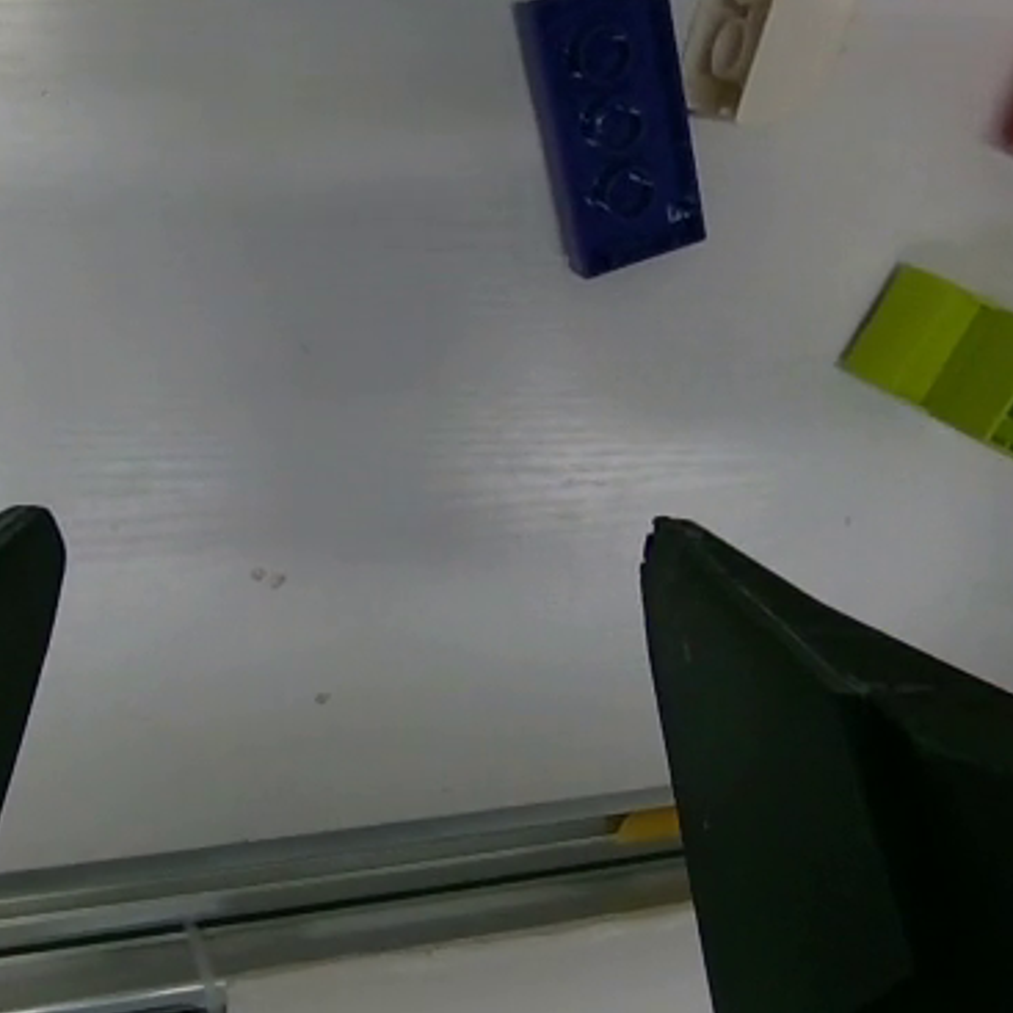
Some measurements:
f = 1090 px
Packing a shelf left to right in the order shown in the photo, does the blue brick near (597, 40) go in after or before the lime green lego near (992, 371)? before
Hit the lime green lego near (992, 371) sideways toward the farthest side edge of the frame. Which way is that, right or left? left
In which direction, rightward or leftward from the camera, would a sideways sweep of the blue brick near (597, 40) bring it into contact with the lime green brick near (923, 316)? rightward
